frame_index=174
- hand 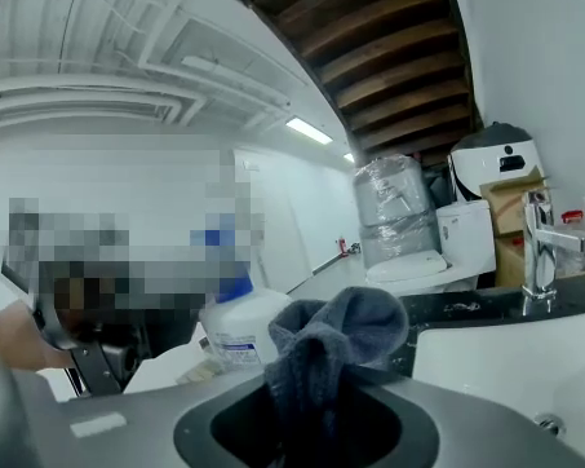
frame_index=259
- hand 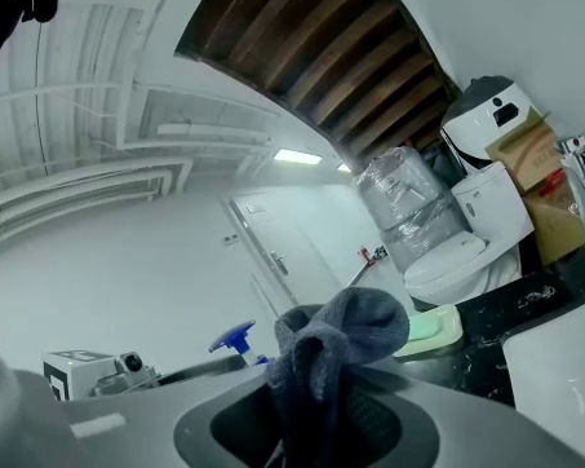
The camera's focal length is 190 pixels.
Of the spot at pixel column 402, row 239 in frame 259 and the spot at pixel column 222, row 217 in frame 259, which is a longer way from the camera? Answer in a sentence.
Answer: I think the spot at pixel column 222, row 217 in frame 259.
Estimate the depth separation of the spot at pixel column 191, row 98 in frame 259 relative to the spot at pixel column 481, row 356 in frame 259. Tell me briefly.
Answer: Something like 1.45 m.
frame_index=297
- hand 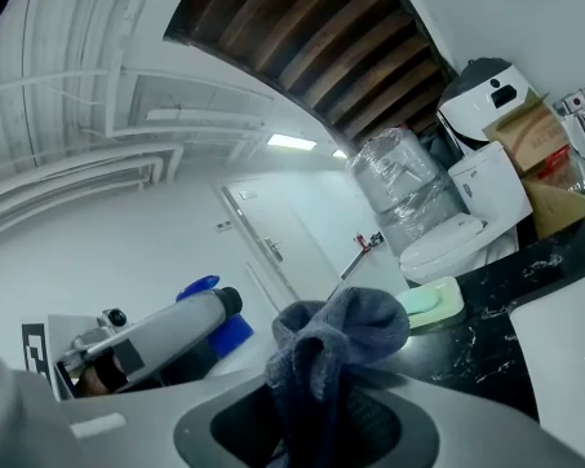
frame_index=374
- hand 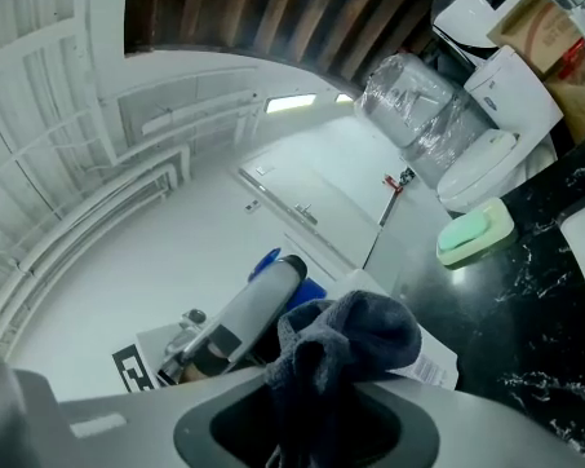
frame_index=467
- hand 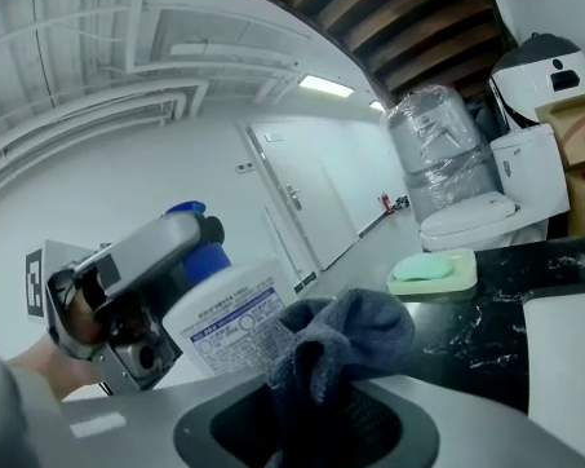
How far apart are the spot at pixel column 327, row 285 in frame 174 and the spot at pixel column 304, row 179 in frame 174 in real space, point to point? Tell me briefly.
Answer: Roughly 1.91 m.
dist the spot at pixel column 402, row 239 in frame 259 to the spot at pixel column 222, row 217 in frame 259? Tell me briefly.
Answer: Straight line: 1.92 m.
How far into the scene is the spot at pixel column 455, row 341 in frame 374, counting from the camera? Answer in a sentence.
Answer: Its depth is about 0.14 m.
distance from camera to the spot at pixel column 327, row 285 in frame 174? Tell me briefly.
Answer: About 3.20 m.
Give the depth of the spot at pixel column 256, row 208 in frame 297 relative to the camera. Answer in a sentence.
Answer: The camera is 2.58 m from the spot at pixel column 256, row 208 in frame 297.
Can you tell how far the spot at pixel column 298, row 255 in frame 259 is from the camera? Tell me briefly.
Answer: Somewhere near 2.68 m.
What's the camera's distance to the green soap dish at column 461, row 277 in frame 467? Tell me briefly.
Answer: Roughly 0.19 m.
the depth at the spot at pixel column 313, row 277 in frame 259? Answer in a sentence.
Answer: It's 2.61 m away.
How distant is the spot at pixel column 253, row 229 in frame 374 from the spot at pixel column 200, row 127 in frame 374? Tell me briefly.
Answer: 1.31 m
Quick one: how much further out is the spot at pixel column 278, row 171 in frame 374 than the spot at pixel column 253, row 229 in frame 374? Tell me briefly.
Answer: Roughly 0.56 m farther from the camera.
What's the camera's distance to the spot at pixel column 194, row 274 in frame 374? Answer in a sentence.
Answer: That's 1.66 m.
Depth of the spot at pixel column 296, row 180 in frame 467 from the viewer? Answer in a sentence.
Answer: I'd say 2.44 m.
